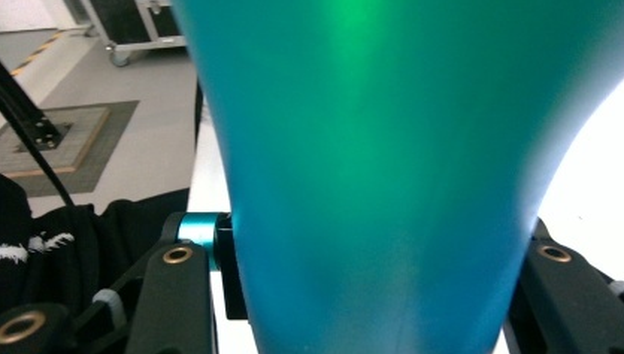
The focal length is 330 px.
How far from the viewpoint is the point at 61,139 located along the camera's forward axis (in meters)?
1.49

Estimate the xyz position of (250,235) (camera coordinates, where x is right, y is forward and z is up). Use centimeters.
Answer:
(-1.2, 6.2, -1.1)

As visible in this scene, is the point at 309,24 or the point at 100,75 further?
the point at 100,75

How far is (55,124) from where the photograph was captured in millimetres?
1570

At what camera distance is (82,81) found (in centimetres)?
192.9

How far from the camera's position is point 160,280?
0.07 metres

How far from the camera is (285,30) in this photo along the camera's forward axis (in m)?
0.04

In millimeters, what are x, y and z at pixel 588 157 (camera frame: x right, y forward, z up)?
(242, 283, 17)

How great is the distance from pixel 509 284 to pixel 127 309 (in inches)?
3.18

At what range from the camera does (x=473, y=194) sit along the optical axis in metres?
0.05

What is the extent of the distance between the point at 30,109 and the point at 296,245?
1.79 meters

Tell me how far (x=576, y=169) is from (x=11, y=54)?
3176 millimetres

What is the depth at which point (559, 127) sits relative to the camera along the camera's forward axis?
4.6 centimetres

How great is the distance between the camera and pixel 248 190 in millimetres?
56

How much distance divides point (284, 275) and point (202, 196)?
233mm

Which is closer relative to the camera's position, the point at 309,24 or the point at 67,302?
the point at 309,24

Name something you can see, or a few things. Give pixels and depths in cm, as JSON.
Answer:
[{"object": "bottle", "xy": [382, 184], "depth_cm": 4.7}]

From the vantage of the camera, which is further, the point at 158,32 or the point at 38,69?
the point at 38,69
